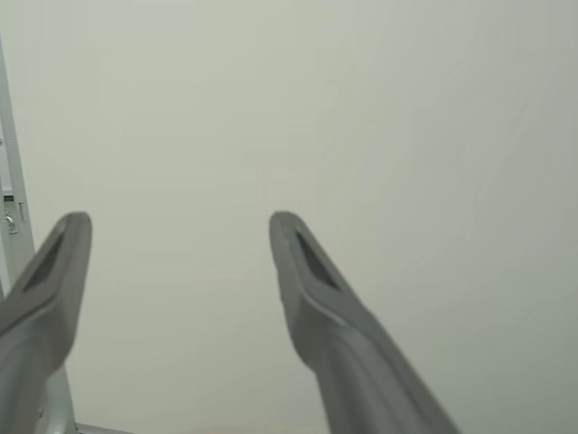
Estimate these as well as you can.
Operator: does the surface at x=381, y=151 sit further than 15 inches away from the lens
Robot: yes
Operator: Find the depth of the surface at x=554, y=5. Use inches. No need to be exact.
Robot: about 23 inches
Operator: Check whether the distance from the camera to the surface at x=297, y=71 exceeds 60 inches.
Robot: no
Operator: How far from the camera would you say the surface at x=444, y=239 is, in inches? No need to be exact.
Robot: about 27 inches
